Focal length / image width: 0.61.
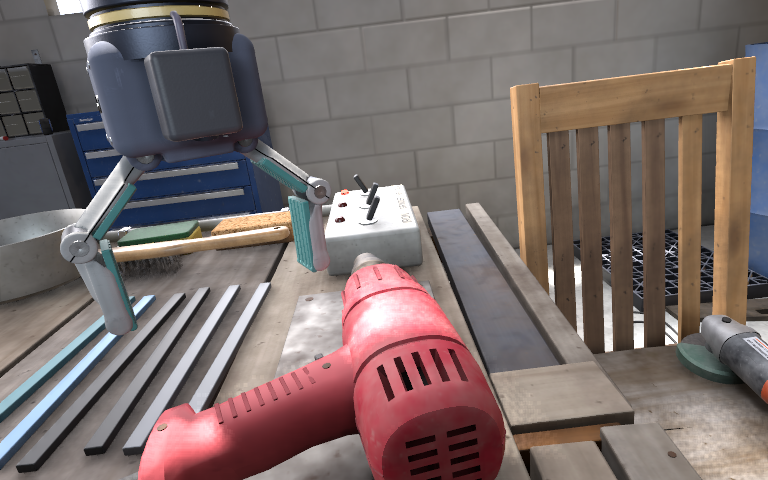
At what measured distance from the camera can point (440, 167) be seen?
2.456 m

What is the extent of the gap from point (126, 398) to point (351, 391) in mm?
193

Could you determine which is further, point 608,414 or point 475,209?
point 475,209

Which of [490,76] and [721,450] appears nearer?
[721,450]

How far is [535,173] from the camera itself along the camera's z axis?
0.756 metres

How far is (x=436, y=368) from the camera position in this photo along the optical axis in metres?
0.218

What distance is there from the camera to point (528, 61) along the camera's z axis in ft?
7.571

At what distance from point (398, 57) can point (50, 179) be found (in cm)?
159.5

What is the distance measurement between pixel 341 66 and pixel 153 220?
43.44 inches

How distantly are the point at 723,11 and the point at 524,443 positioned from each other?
9.141ft

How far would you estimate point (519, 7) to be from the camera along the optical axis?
2.230 meters

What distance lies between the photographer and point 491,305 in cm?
43.8

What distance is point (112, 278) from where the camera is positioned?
0.230 metres

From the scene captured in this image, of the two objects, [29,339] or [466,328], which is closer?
[466,328]

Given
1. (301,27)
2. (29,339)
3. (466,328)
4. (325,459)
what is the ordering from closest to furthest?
(325,459) < (466,328) < (29,339) < (301,27)

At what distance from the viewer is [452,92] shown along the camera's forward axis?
234.0 cm

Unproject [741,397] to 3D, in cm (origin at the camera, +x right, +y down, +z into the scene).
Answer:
(50.9, 22.4, 68.1)

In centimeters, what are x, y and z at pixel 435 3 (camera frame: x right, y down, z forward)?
(23.8, -109.3, 221.2)

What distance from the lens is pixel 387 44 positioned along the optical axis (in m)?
2.260

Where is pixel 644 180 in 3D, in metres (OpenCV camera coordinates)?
(0.423, -0.097, 0.778)

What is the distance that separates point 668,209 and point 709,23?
91.6 cm

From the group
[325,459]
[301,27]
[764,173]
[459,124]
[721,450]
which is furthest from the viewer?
[459,124]

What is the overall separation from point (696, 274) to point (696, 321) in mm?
85
